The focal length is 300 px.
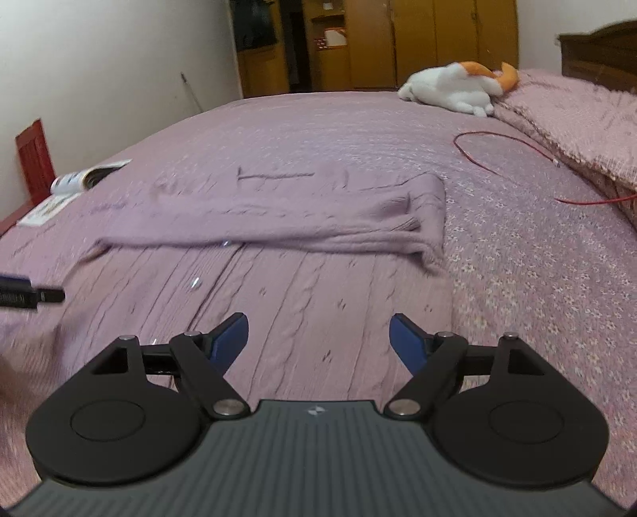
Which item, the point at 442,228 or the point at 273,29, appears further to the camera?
the point at 273,29

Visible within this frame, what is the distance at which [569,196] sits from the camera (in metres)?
0.359

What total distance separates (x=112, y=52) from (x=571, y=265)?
9.011ft

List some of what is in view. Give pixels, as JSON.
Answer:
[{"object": "pillow", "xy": [577, 119]}, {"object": "red cable", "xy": [466, 154]}]

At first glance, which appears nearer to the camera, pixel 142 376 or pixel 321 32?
pixel 142 376

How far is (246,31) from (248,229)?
10.614 feet

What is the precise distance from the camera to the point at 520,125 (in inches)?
26.97

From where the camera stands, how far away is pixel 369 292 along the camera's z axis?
0.811 ft

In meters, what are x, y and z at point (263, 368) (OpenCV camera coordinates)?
(-0.039, 0.085, 0.199)

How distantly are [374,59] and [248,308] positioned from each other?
2858 millimetres

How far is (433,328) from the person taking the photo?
20.6 centimetres

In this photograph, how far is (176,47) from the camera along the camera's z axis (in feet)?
6.981

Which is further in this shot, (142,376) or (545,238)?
(545,238)

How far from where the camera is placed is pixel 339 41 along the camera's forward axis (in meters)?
2.422

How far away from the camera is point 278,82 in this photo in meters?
2.889

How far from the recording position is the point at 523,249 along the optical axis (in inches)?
10.77

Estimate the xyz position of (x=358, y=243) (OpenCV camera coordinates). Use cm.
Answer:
(4.0, -0.6, 29.2)

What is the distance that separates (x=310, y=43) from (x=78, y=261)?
3.362 metres
